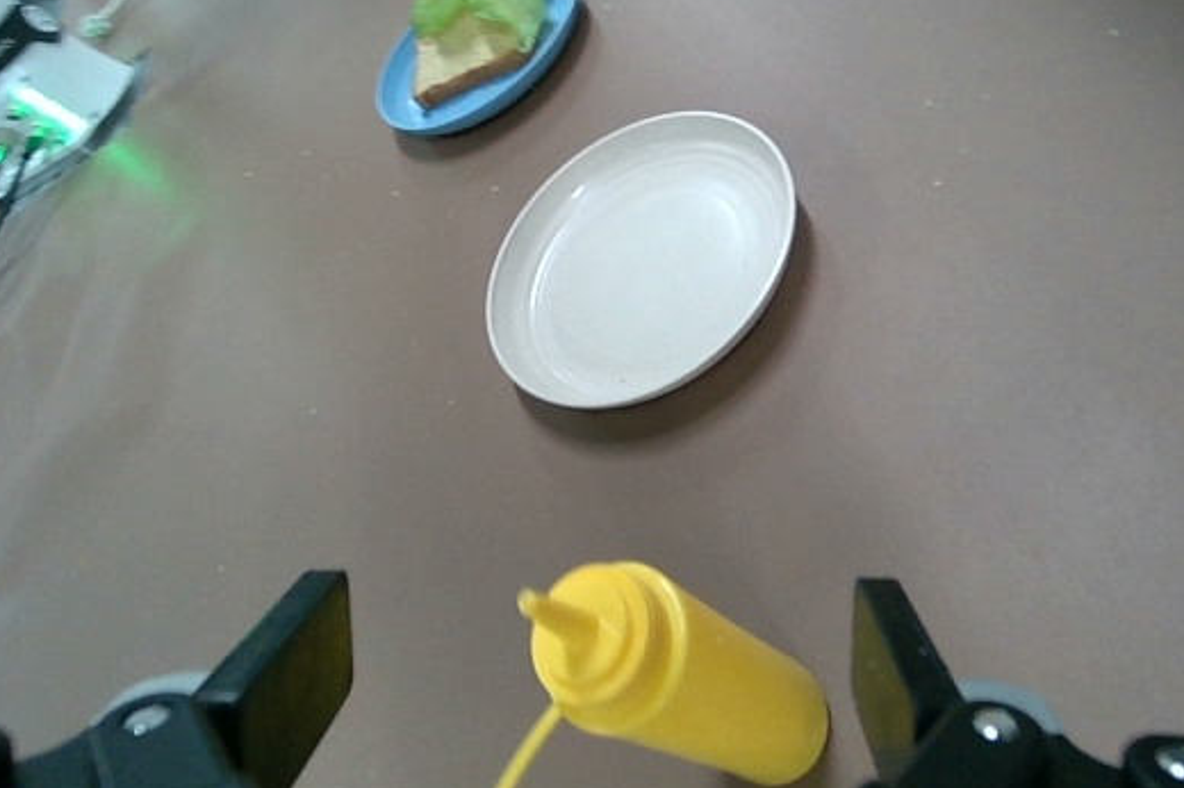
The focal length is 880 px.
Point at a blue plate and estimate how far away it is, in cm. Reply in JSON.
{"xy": [477, 103], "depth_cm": 69.9}
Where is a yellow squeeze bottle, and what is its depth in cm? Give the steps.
Location: (640, 661)
Edge pixels: (650, 745), (694, 599)
Apparent span = √((694 - 650)² + (745 - 599)²) = 152 px
Real span ≈ 4.2 cm
Distance from the camera = focal length · real span / apparent span = 880 · 4.2 / 152 = 24.3 cm
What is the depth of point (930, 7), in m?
0.53
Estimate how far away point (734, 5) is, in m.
0.62
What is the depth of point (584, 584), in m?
0.25
